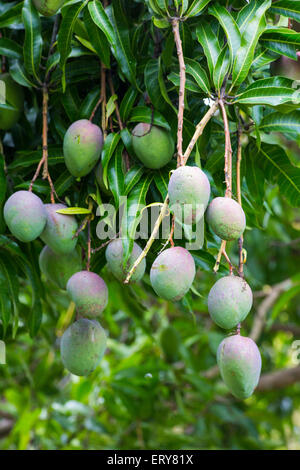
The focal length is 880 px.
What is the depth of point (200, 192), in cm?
131.6
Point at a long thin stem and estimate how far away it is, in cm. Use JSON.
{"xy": [167, 197], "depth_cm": 136.3}
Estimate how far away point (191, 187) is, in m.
1.305
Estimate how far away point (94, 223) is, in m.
1.687
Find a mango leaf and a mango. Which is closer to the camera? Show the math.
Mango leaf: pixel (116, 174), depth ≈ 159.2 cm
Mango: pixel (239, 365), depth ≈ 137.2 cm
Depths: 137.2 < 159.2
Closer to the camera: mango
